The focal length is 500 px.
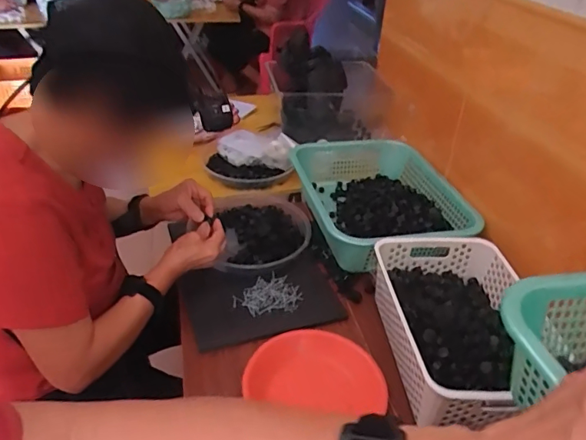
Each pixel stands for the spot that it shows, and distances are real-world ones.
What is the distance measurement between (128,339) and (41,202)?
0.251m

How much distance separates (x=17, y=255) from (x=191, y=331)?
268 millimetres

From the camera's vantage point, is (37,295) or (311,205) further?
(311,205)

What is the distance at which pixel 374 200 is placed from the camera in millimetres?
1096

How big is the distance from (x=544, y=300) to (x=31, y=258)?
580 millimetres

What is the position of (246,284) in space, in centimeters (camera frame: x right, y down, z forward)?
(-8.2, 11.3, 87.0)

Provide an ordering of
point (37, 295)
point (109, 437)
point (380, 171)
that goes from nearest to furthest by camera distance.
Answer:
point (109, 437) < point (37, 295) < point (380, 171)

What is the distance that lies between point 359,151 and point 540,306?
0.805 metres

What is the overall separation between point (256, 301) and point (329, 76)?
2.663 ft

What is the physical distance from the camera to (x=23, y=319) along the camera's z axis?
628 millimetres

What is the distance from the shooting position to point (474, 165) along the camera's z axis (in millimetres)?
1073

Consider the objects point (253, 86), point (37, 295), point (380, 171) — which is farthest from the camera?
point (253, 86)

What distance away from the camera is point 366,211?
107.4 centimetres

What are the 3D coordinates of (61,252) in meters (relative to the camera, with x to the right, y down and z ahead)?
(-0.301, 0.042, 0.635)

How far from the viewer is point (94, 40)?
29.65 inches

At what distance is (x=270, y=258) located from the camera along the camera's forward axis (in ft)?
2.881

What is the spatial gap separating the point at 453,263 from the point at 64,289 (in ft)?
2.038

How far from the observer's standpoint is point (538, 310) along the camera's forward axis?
44.7cm

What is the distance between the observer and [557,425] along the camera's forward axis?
25.0 centimetres

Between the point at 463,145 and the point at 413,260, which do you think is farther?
the point at 463,145

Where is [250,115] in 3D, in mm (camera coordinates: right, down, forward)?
(-130, -323, 1522)

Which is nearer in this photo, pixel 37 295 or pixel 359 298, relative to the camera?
pixel 37 295

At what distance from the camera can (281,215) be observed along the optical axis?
104.8 cm
